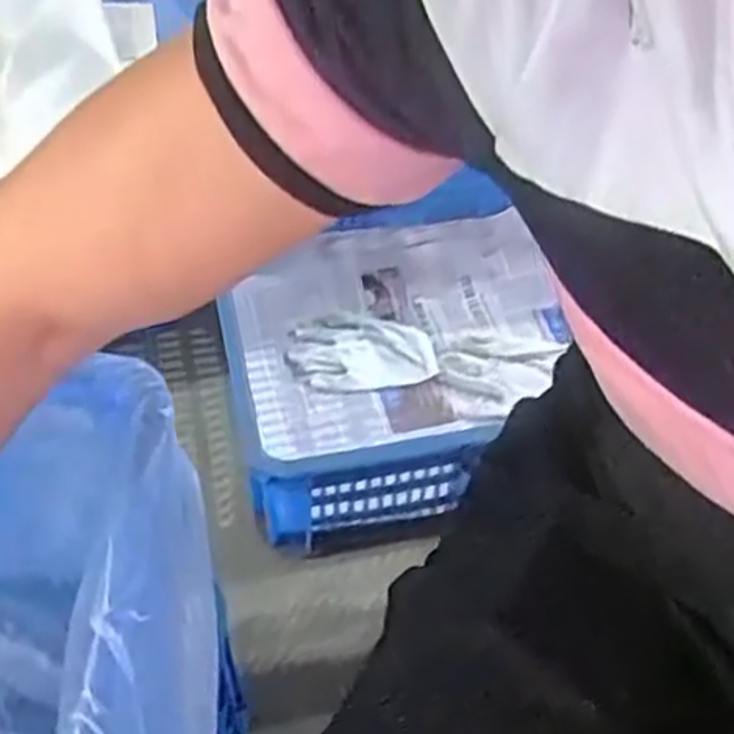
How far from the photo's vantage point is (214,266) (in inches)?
13.16

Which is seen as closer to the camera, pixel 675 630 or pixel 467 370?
pixel 675 630

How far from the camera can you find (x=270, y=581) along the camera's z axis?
938mm

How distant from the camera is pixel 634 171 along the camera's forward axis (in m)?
0.26

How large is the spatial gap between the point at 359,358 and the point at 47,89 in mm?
461

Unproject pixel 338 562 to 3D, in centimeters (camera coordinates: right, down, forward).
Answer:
(-3.1, 20.8, 96.1)

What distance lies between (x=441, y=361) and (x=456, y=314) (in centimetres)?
10.1

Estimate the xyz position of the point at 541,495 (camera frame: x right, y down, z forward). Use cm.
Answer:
(9.2, 6.8, 48.1)

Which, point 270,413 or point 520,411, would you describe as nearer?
point 520,411

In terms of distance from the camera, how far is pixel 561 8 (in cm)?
23.2

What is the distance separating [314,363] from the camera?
3.611ft

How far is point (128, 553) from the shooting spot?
0.40 metres

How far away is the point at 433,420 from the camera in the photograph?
1.05 m

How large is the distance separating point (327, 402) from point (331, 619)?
26.3cm

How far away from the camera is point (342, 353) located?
1111 mm

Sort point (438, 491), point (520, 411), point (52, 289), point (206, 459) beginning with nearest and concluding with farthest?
1. point (52, 289)
2. point (520, 411)
3. point (438, 491)
4. point (206, 459)

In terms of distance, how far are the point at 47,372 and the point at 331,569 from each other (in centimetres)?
61.3

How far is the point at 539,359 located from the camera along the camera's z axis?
109.4 centimetres

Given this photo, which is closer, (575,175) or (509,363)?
(575,175)

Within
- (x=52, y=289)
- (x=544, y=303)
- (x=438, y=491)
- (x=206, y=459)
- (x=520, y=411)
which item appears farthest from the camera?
(x=544, y=303)

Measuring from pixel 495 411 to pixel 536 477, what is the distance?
57.2cm

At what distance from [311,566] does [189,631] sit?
1.636ft

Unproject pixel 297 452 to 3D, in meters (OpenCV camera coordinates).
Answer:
(-0.078, 0.095, 1.010)
